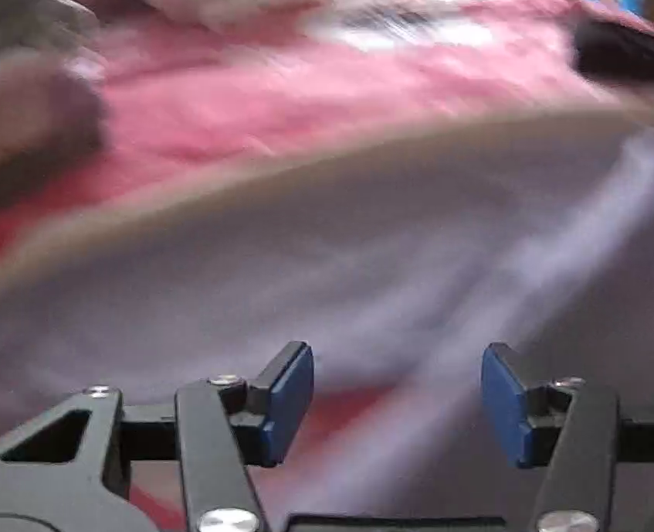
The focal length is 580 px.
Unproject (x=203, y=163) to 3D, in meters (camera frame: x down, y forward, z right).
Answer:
(-0.070, 0.394, -0.088)

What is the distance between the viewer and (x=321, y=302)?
0.909 feet

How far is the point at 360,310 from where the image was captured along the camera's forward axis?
270mm

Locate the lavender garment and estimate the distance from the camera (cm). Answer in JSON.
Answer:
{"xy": [358, 251], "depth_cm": 30.4}

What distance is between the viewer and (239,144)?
412mm

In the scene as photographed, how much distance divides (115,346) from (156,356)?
0.024m

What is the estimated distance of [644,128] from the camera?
0.347 metres

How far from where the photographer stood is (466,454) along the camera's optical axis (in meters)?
0.201

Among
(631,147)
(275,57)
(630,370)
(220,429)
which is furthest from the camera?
(275,57)

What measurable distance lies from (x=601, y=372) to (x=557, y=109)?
0.204m

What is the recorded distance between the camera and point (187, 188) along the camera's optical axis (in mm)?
325

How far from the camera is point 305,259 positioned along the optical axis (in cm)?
30.3

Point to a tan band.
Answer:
(242, 182)

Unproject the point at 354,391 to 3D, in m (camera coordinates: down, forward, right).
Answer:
(0.052, 0.234, 0.010)

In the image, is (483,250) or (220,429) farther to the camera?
(483,250)

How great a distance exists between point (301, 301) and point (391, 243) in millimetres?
62

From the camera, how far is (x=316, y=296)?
0.924ft

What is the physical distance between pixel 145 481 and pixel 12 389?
0.085 meters

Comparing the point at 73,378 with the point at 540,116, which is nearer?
the point at 73,378
